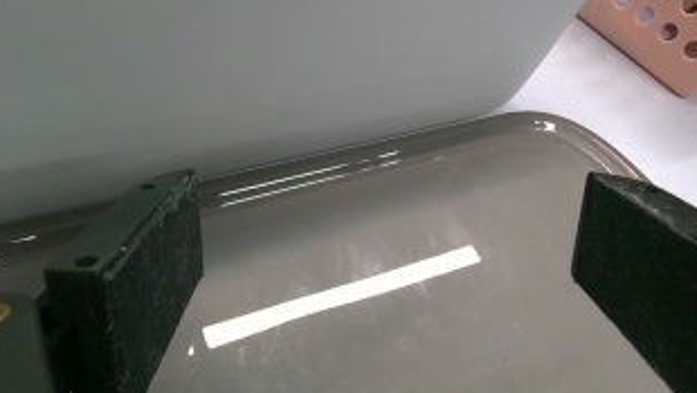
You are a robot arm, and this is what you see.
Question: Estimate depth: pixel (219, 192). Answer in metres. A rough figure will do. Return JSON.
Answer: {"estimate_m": 0.14}

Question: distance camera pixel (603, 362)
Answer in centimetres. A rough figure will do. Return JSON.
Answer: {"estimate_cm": 14}

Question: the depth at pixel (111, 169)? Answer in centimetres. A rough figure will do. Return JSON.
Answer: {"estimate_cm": 12}

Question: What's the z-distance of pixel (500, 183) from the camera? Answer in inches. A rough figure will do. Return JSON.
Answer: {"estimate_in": 7}

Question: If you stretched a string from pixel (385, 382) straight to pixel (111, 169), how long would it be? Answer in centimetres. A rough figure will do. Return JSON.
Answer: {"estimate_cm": 9}

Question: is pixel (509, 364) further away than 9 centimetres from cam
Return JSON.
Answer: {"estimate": true}

